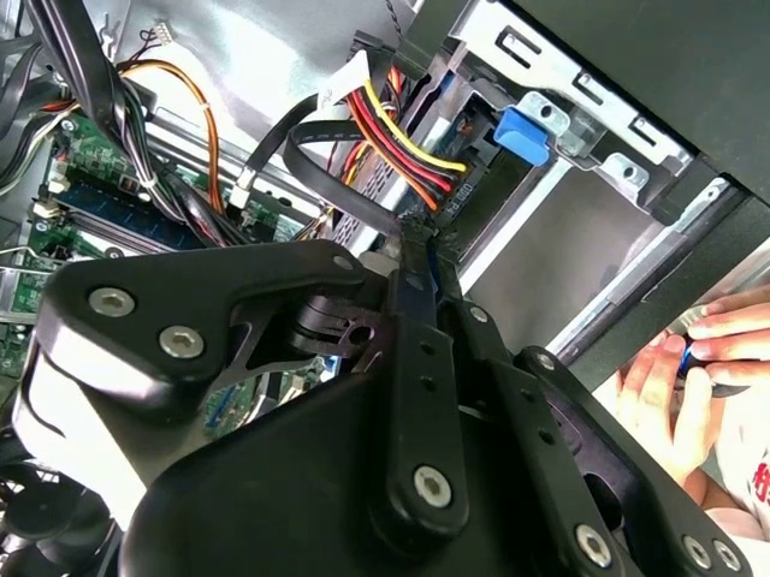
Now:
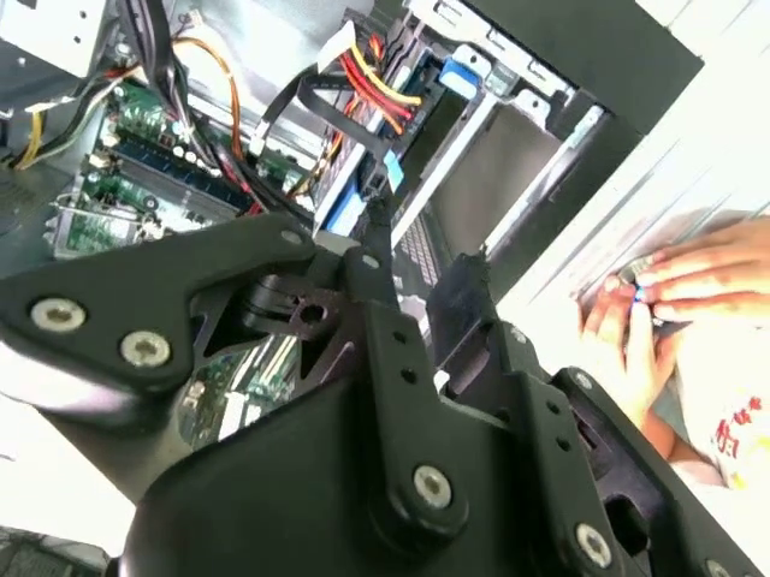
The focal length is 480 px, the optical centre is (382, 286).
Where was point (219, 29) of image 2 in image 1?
[193, 48]
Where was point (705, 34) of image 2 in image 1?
out of view
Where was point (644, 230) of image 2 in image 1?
hidden
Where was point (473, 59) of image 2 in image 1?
[546, 111]
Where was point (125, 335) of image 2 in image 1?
on the gripper
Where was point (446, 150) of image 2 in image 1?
[497, 230]
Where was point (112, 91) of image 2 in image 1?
[59, 126]
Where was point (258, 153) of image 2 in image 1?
[241, 205]
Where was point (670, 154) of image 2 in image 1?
hidden
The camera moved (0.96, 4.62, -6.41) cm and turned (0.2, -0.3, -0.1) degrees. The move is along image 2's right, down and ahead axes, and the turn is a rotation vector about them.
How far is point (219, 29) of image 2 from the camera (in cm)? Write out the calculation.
Same point in image 1: (193, 48)
Lens distortion: small
Without the rotation = (193, 48) rotated by (-0.2, 0.3, 0.1) degrees = (197, 50)
Disparity in x = 197 - 219 = -22 px
Pixels from centre = 197 - 382 = -185 px
Depth = (focal length · move right - pixels from centre · move ahead) / disparity = (480 · 0.96 - (-185) · (-6.41)) / (-22) = (460.8 - 1185.85) / (-22) = -725.05 / (-22) = 33.0 cm
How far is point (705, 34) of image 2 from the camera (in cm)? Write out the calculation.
Same point in image 1: out of view, so can't triangulate
Estimated depth ≈ 34.9 cm
